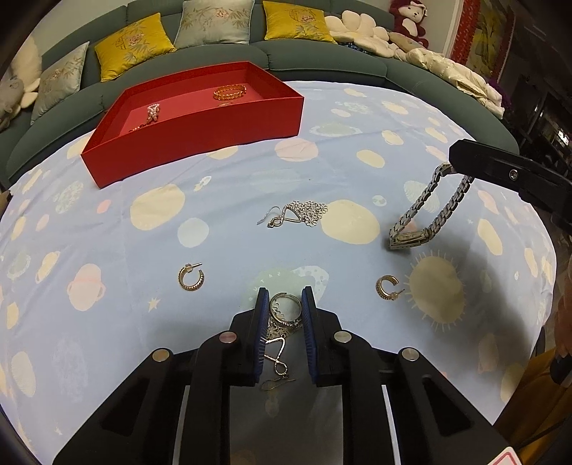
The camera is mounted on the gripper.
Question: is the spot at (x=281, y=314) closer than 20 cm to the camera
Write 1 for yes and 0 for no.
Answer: 1

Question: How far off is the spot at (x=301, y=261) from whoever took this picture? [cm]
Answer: Roughly 14.7 cm from the viewpoint.

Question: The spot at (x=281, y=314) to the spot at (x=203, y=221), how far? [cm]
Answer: Straight line: 9.0 cm.

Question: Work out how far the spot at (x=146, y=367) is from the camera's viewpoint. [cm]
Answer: Approximately 5.5 cm.

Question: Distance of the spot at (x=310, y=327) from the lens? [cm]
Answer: 8.8 cm.

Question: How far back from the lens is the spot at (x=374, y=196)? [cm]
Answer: The depth is 18.9 cm.

